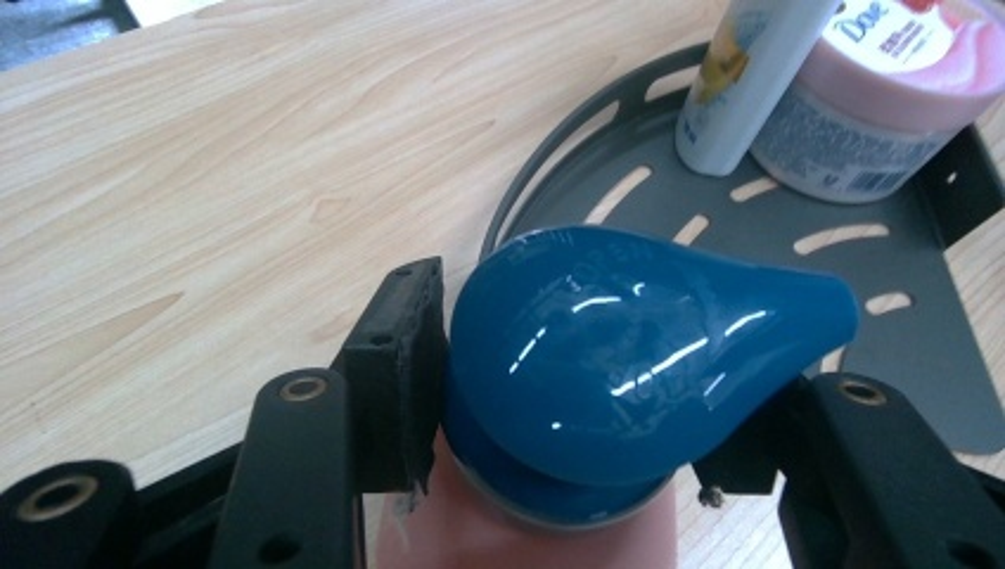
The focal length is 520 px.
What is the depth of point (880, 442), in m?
0.061
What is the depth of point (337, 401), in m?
0.068
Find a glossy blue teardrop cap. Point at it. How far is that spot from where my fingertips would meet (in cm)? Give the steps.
Where the fingertips would meet: pixel (546, 319), depth ≈ 11.4 cm
Glossy blue teardrop cap: pixel (629, 337), depth ≈ 7.2 cm
Ahead = object depth − fingertip depth = 7.2 − 11.4 = -4.2 cm
Right of the fingertips ≈ 0.8 cm
Down from the fingertips ≈ 0.0 cm
Distance = √(ahead² + right² + down²) = √((-4.2)² + 0.8² + 0.0²) = 4.3 cm
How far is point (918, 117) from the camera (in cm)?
21.5
